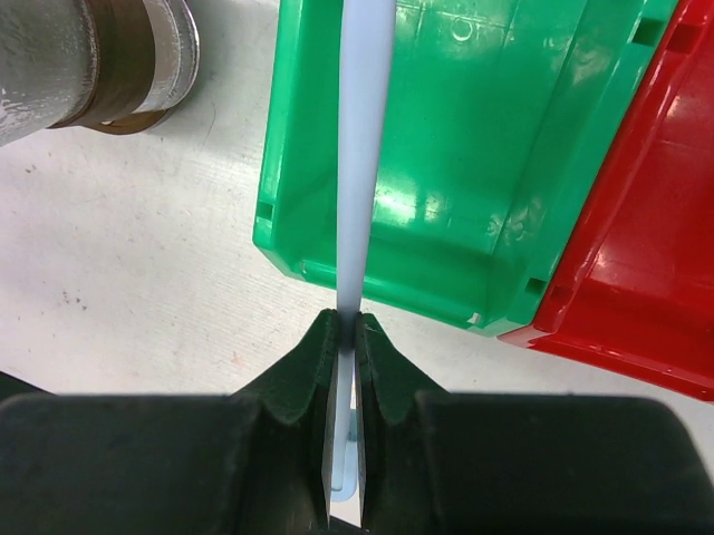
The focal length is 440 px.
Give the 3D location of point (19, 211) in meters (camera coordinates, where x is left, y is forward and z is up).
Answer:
(0.247, 0.320, 0.040)

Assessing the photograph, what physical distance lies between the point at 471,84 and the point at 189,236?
198 mm

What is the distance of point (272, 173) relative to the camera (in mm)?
175

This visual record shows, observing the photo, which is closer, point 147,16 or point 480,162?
point 147,16

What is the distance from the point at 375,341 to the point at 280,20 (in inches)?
4.58

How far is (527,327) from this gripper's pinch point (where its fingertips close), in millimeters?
79

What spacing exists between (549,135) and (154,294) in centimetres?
27.8

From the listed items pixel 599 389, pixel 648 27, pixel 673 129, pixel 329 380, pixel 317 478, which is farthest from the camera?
pixel 599 389

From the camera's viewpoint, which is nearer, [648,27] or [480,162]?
[648,27]

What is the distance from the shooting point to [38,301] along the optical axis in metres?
0.354

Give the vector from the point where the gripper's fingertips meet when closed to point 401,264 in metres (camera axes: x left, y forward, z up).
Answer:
(-0.028, 0.087, 0.019)

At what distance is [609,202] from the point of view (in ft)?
0.485

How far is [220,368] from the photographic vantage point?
33.5 cm

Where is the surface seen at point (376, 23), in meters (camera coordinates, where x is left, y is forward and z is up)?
(-0.006, 0.119, 0.066)

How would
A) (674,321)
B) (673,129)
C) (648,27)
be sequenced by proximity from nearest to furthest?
(648,27), (673,129), (674,321)

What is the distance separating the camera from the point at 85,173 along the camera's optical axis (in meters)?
0.292

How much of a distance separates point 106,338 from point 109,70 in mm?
255

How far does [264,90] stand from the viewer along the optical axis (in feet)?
0.792

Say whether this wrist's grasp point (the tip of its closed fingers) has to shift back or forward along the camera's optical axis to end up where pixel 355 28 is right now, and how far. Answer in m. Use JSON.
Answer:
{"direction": "back", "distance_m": 0.030}

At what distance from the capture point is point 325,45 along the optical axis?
0.172 meters

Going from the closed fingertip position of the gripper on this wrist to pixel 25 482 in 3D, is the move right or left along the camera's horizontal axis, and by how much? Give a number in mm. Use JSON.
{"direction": "left", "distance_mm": 19}

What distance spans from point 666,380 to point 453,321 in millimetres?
106

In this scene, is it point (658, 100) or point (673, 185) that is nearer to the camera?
point (658, 100)

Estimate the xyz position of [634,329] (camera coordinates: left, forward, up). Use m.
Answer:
(-0.142, 0.222, -0.032)

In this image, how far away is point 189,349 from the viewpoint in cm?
33.5

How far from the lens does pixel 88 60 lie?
0.154 meters

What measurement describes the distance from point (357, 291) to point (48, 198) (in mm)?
280
